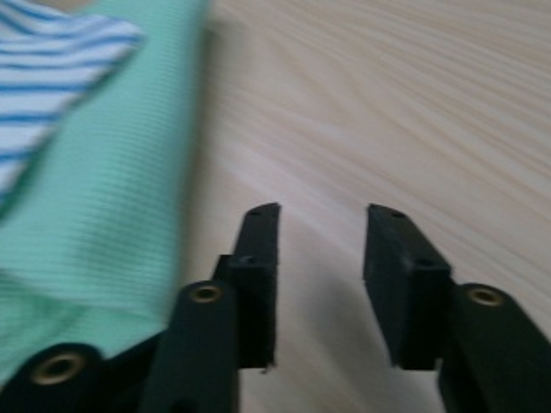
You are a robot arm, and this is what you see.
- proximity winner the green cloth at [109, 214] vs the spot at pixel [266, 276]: spot at pixel [266, 276]
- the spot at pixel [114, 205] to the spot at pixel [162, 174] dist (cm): 2.1
